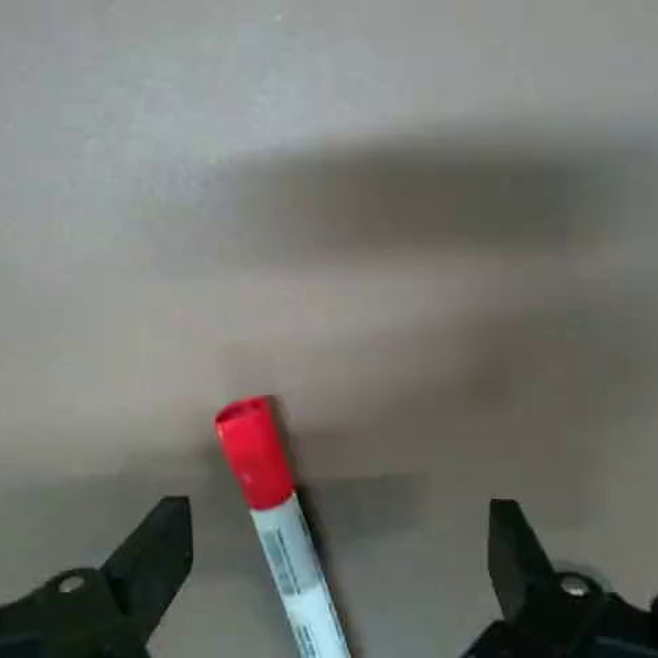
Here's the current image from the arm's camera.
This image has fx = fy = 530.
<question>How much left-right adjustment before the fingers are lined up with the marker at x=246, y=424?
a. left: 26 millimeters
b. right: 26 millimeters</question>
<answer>a. left: 26 millimeters</answer>
